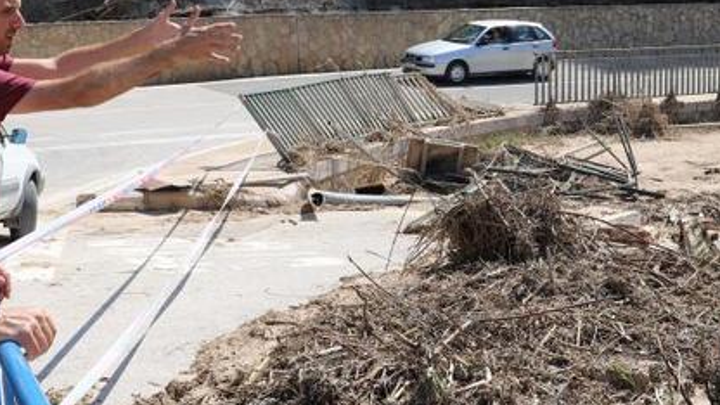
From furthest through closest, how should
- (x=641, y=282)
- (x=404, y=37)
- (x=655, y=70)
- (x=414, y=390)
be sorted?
(x=404, y=37) → (x=655, y=70) → (x=641, y=282) → (x=414, y=390)

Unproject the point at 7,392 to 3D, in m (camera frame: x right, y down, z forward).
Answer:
(-0.97, 0.52, 3.75)

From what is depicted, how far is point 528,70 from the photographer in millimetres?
26969

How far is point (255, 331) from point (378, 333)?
1409 millimetres

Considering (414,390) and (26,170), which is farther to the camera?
(26,170)

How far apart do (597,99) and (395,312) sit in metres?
11.9

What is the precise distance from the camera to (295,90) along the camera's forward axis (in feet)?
49.9

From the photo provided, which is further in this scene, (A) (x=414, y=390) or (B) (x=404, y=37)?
(B) (x=404, y=37)

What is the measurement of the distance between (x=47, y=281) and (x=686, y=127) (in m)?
12.5

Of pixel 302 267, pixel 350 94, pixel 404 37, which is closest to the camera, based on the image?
pixel 302 267

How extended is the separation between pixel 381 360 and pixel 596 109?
12.8 meters

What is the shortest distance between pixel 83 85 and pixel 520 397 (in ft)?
9.68

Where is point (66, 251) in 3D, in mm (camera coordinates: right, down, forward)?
(-2361, 393, 10922)

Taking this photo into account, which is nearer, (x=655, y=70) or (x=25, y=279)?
(x=25, y=279)

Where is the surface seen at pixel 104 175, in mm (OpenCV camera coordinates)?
(-3038, -328, 16063)

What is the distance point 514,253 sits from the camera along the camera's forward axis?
9.00m

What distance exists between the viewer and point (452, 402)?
629 centimetres

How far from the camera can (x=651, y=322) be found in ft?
25.7

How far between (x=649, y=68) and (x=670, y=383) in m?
14.4

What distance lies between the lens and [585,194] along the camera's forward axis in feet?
42.3

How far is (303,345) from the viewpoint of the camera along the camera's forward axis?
7117 mm

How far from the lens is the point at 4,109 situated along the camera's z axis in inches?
171

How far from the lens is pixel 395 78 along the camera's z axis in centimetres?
1721
